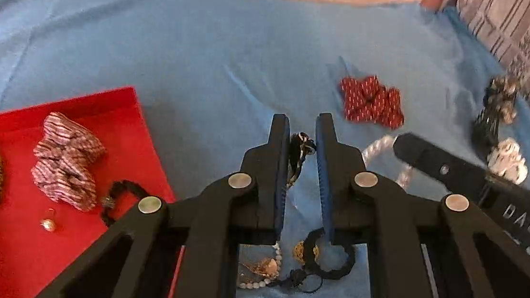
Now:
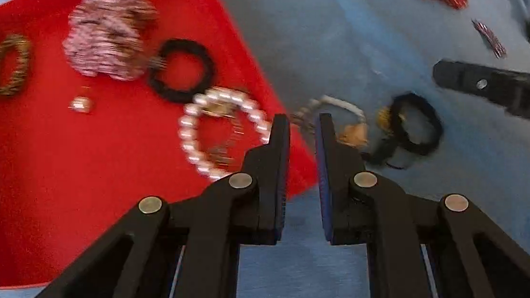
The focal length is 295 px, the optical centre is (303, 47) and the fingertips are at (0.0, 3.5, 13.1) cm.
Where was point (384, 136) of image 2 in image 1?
[297, 265]
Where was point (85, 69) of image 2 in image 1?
[49, 195]
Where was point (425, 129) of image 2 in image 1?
[339, 256]
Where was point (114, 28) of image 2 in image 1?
[70, 170]
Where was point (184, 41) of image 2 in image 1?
[127, 183]
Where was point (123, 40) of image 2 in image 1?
[78, 182]
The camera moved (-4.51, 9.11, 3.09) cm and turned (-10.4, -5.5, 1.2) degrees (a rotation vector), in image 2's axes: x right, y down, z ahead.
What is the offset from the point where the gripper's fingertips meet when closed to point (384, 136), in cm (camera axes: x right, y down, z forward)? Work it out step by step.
Same point in image 1: (297, 265)
Lens distortion: too large to triangulate
Estimated depth ≈ 22.7 cm
Right of the camera ≈ 6.6 cm
Down from the camera ≈ 7.3 cm
Offset = (right, down, depth) - fingertips = (6.6, 7.3, 22.7) - (0.0, 3.5, 13.1) = (6.6, 3.8, 9.6) cm
Is that point where the fingertips would close? no
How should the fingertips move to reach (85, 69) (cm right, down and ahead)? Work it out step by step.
Same point in image 1: (49, 195)
Lens distortion: too large to triangulate
Estimated depth ≈ 18.1 cm
Right of the camera ≈ -16.8 cm
Down from the camera ≈ 1.7 cm
Offset = (right, down, depth) - fingertips = (-16.8, 1.7, 18.1) - (0.0, 3.5, 13.1) = (-16.8, -1.8, 5.0) cm
Is that point where the fingertips would close? no
